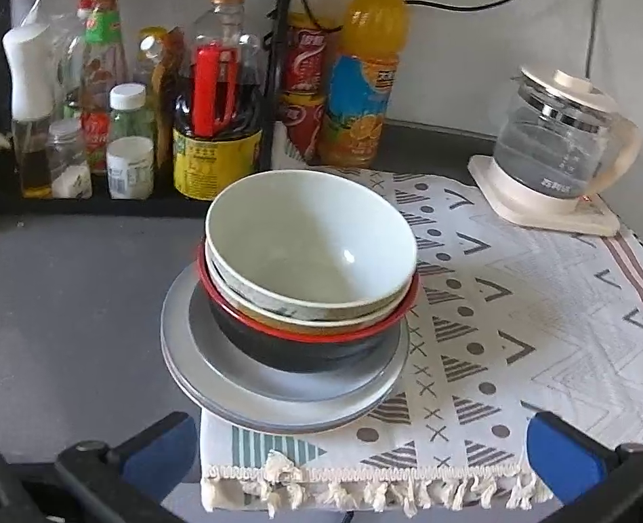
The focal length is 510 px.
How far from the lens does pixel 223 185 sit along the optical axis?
53.8 centimetres

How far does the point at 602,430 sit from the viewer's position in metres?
0.412

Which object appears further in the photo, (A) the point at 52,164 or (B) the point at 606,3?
(B) the point at 606,3

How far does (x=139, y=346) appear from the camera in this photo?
1.386ft

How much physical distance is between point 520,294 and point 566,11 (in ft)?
1.464

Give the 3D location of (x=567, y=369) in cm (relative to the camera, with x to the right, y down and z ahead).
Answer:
(25.2, 10.9, 46.8)

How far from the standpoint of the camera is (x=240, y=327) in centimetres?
33.8

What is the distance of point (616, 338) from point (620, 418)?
0.382 ft

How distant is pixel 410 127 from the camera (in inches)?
29.04

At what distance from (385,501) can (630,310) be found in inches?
16.41

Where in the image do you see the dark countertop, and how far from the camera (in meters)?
(29, 318), 0.423 meters

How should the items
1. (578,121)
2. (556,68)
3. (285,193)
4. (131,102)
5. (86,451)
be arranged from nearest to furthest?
(86,451) → (285,193) → (131,102) → (578,121) → (556,68)

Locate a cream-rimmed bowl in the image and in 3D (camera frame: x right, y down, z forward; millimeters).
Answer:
(260, 300), at (-38, 24, 312)

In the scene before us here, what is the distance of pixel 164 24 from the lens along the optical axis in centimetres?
59.3

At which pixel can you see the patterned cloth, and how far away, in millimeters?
(538,318), 516 millimeters

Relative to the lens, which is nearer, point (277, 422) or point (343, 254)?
point (277, 422)

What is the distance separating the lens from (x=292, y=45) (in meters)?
0.593

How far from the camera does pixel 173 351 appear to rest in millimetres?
364

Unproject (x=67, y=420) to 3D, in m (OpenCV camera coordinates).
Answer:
(-0.206, 0.123, 0.354)

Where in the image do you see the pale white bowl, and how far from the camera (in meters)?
(312, 244), 0.422 meters

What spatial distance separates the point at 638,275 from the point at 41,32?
2.664ft

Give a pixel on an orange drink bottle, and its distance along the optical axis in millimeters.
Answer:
(364, 68), 589 millimeters
